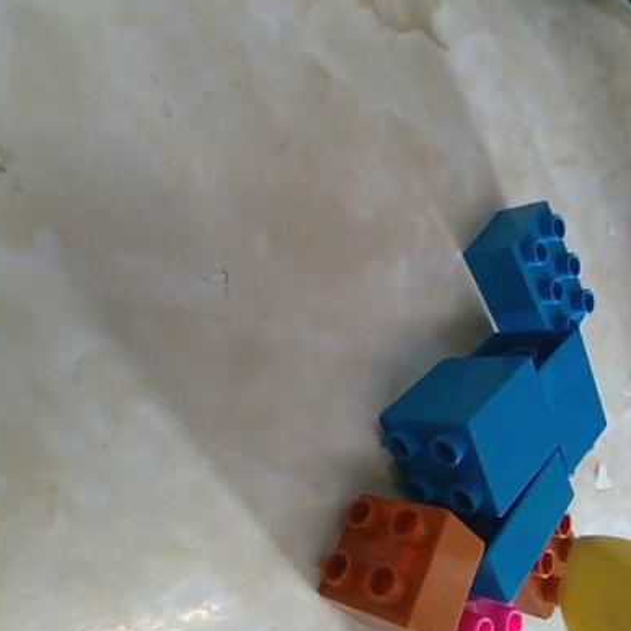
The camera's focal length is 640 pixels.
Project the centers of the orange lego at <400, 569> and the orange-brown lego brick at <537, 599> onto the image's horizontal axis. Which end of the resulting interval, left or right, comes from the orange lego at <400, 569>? left
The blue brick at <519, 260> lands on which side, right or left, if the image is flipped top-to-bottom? right
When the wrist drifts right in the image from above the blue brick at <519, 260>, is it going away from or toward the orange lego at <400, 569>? away from
